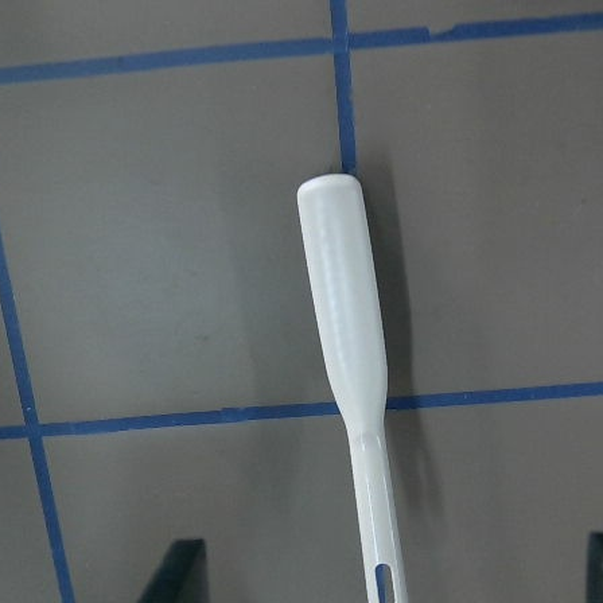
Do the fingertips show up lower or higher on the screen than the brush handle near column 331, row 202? lower
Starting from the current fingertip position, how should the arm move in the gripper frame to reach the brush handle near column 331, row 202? 0.023 m to the left, 0.107 m up, 0.208 m forward
